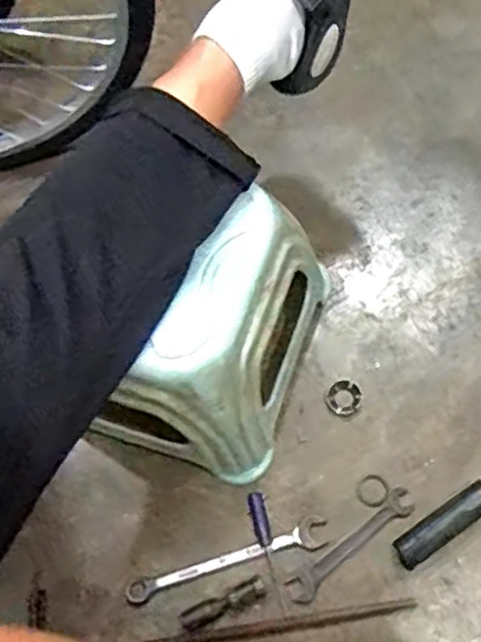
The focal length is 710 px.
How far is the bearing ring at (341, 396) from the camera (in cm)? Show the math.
Edges: (324, 399), (362, 399)
Real size parallel to the image plane ~ 4.4 cm
Size in pixels = 362 - 324 = 38 px
Distance = focal length * real size / size in pixels = 710 * 4.4 / 38 = 82.2 cm
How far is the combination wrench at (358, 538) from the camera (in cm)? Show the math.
Edges: (291, 600), (404, 499)
Real size parallel to the image plane ~ 15.8 cm
Size in pixels = sqrt((404 - 291)**2 + (600 - 499)**2) = 152 px
Distance = focal length * real size / size in pixels = 710 * 15.8 / 152 = 73.8 cm
